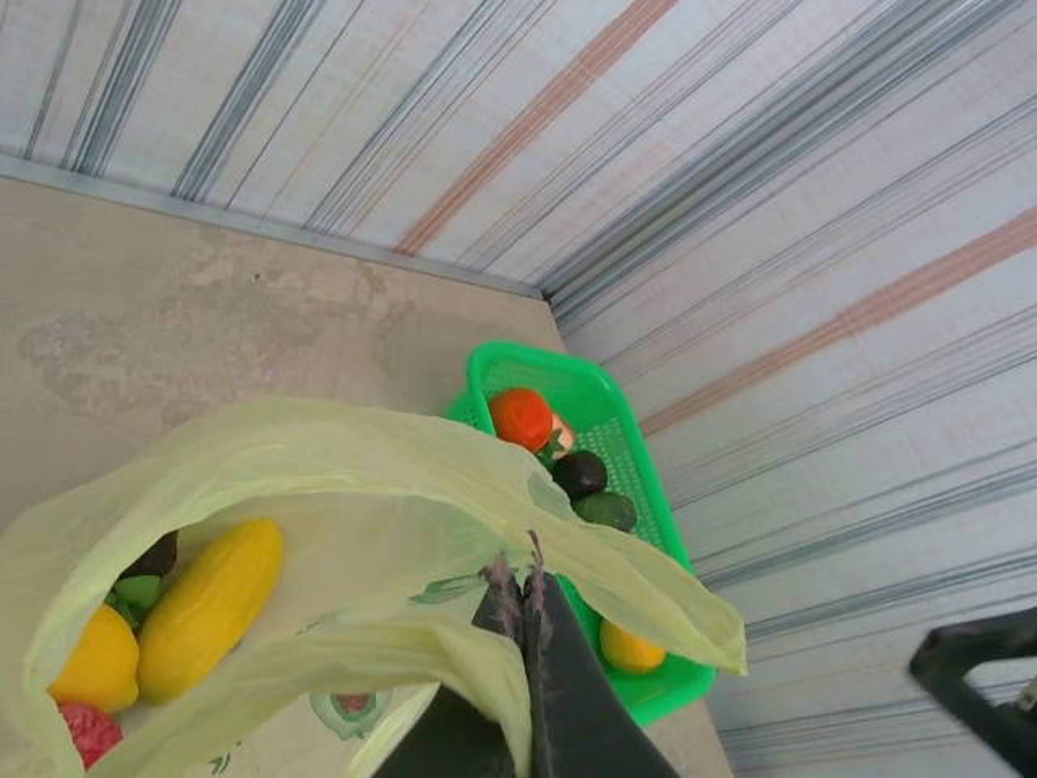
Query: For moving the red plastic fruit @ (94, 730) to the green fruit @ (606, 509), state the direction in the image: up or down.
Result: up
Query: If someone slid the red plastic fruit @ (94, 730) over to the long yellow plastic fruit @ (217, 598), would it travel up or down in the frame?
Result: up
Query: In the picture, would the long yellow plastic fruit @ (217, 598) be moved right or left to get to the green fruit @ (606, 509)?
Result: right
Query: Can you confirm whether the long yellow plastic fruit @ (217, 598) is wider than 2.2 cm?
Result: yes
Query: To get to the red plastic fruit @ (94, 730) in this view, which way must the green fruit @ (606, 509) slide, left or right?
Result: left
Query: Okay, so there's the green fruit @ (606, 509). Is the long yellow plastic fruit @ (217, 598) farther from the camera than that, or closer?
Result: closer
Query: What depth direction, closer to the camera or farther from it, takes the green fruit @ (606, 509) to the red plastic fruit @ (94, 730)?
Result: closer
